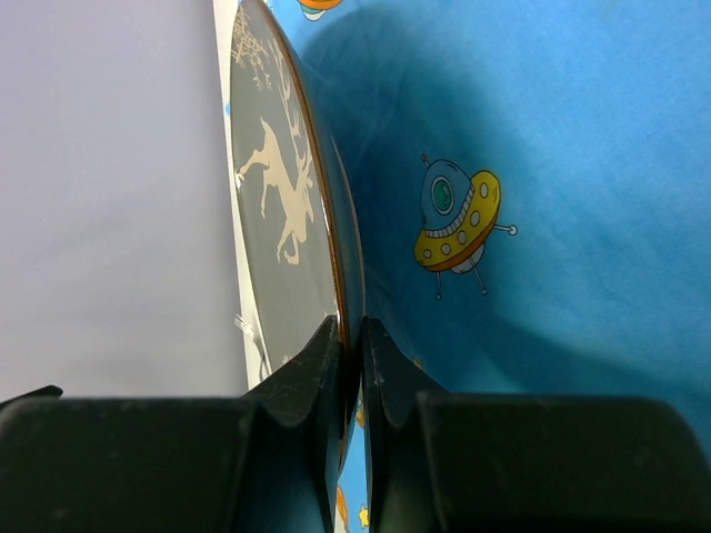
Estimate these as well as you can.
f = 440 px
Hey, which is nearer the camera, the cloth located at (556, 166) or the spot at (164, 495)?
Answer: The spot at (164, 495)
